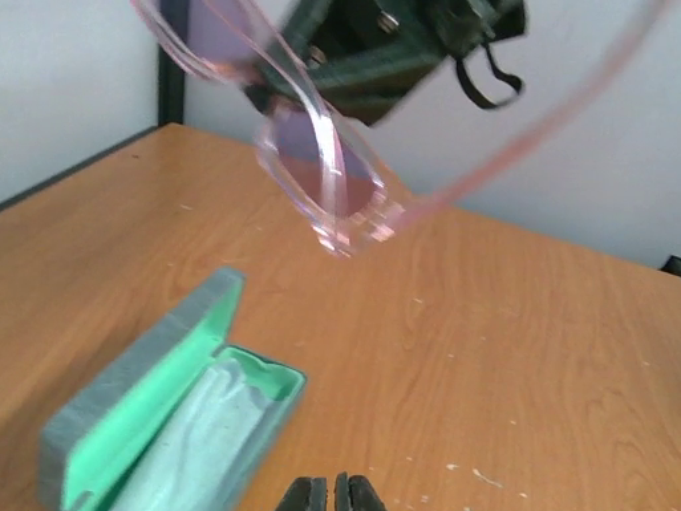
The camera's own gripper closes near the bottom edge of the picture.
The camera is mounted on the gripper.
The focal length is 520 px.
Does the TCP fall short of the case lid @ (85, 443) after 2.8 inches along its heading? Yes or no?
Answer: Yes.
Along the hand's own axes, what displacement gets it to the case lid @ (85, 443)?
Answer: 4.1 inches left; 2.7 inches down; 4.2 inches forward.
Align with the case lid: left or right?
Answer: left
